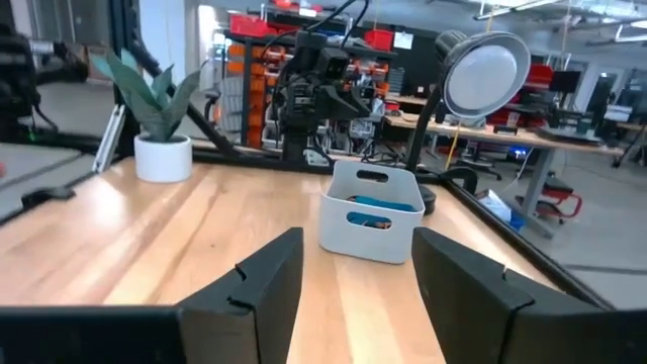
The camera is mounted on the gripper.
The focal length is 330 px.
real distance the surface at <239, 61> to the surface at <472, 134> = 6.3 ft
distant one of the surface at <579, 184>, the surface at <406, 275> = The surface at <579, 184>
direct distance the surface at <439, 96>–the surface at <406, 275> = 1.1 ft
